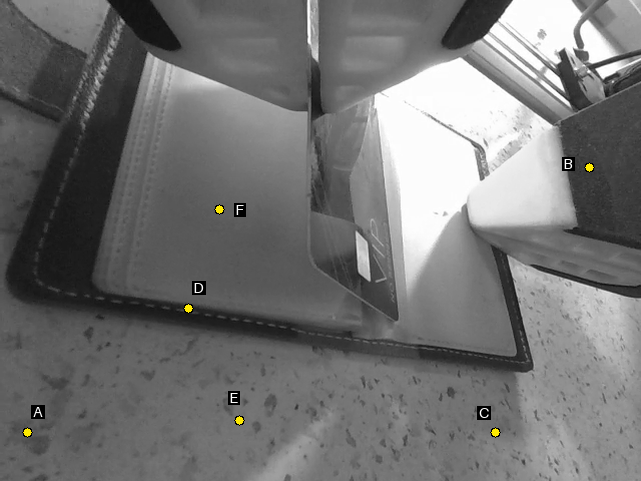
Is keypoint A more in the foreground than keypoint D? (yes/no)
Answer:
Yes
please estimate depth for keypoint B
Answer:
0.117 meters
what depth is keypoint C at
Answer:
0.126 meters
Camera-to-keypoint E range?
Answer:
0.083 meters
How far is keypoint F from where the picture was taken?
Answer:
0.096 meters
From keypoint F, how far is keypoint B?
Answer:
0.109 meters
